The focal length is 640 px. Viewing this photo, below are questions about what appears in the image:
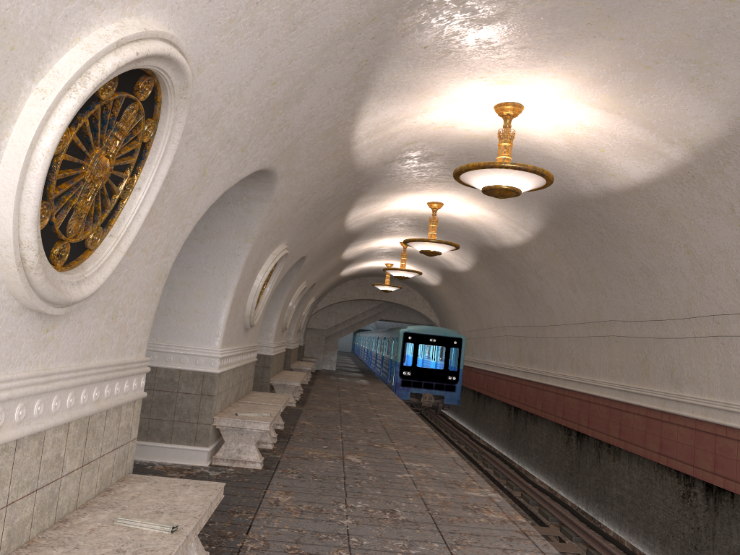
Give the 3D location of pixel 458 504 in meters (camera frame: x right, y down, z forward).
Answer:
(0.86, 2.21, 6.25)

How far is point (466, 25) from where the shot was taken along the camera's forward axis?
15.5ft

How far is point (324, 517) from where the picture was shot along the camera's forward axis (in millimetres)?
5295

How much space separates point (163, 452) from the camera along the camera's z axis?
22.0 ft

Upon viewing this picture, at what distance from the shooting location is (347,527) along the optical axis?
16.7ft

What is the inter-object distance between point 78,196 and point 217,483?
7.25 feet

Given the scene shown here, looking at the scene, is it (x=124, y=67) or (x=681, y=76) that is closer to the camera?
(x=124, y=67)

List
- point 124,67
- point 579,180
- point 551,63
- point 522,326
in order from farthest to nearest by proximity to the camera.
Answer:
1. point 522,326
2. point 579,180
3. point 551,63
4. point 124,67

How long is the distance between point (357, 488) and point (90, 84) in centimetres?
520

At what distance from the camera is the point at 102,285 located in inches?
124

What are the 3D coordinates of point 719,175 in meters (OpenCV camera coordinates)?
(3.25, -0.95, 5.96)

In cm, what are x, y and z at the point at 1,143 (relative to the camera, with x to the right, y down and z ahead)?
(-113, -41, 197)

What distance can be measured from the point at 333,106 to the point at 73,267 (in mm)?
3000

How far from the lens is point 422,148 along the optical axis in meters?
7.92

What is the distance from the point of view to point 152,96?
2.94 metres

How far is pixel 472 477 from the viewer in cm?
764

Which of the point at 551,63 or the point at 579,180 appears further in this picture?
the point at 579,180

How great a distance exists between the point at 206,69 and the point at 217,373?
431cm

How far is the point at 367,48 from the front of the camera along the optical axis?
4480 millimetres

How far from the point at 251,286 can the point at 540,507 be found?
21.4ft

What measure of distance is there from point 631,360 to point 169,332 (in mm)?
6498

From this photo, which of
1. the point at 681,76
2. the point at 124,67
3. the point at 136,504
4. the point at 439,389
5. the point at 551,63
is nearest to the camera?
the point at 124,67

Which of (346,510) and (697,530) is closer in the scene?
(346,510)
